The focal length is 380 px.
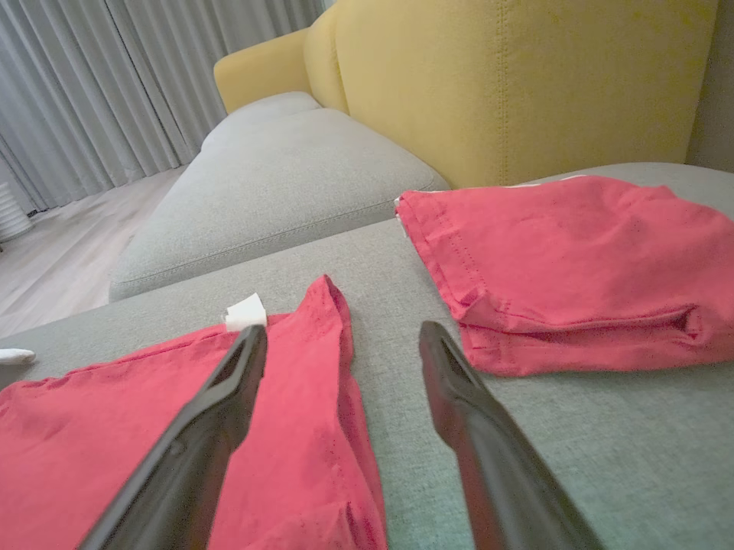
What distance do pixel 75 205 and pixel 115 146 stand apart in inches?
23.94

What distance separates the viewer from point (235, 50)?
3060 mm

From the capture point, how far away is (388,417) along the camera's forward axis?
16.9 centimetres

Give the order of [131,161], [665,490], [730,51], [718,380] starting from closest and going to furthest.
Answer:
[665,490]
[718,380]
[730,51]
[131,161]

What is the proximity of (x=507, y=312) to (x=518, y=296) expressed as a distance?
0.012m

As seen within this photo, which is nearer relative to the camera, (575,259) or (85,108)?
(575,259)

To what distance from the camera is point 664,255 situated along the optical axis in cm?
17.9

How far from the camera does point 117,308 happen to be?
0.350 metres

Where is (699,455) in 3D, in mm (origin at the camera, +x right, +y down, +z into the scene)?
(120, 65, 135)

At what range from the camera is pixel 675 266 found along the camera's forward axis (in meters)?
0.175

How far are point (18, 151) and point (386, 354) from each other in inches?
162.20

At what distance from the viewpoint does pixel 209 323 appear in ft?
0.881

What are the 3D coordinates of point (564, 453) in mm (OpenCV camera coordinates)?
(75, 68, 144)

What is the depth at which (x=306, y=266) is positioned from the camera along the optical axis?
32.3 centimetres

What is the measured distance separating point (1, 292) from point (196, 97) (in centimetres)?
218.5

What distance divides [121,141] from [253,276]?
359.8 cm

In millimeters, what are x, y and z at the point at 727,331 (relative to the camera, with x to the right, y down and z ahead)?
(139, 22, 149)

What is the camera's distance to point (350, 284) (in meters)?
0.274

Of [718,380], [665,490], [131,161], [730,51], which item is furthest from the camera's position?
[131,161]

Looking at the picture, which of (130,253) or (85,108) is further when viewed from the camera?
(85,108)

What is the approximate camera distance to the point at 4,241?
2495 mm

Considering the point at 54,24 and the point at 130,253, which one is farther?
the point at 54,24

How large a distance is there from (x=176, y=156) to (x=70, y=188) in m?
0.970
